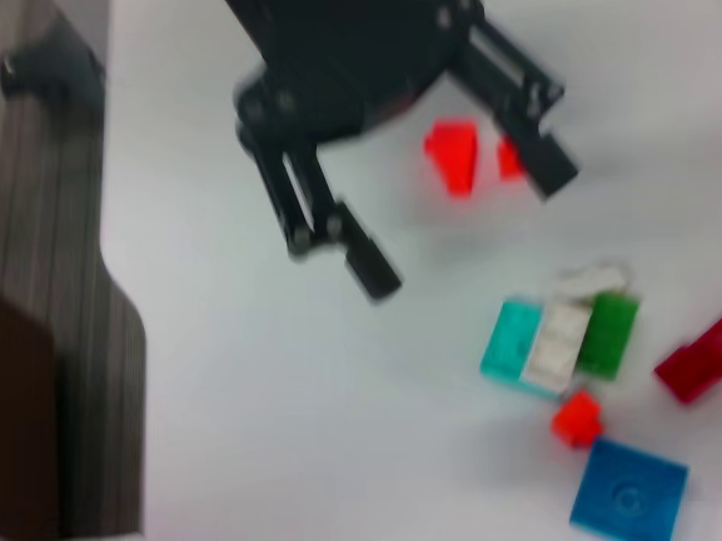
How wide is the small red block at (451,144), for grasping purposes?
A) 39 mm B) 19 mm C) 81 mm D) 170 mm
B

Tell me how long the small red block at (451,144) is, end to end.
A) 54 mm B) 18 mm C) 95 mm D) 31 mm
D

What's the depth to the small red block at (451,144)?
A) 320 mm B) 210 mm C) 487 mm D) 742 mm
A

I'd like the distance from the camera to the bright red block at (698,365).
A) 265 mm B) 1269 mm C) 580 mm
A

